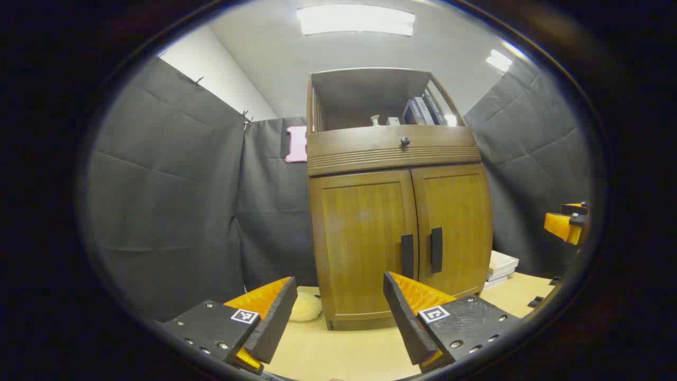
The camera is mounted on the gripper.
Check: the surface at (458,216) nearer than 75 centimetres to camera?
yep
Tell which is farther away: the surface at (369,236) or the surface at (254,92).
the surface at (254,92)
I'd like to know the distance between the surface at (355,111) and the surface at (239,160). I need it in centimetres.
~102 centimetres
